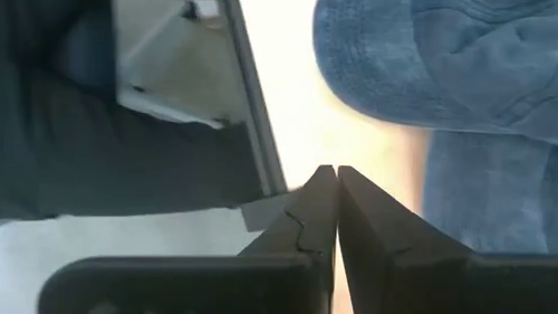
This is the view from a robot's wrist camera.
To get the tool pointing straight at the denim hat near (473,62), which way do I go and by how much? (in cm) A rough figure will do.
8 centimetres to the right, 2 centimetres up
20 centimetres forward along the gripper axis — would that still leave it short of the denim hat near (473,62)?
no
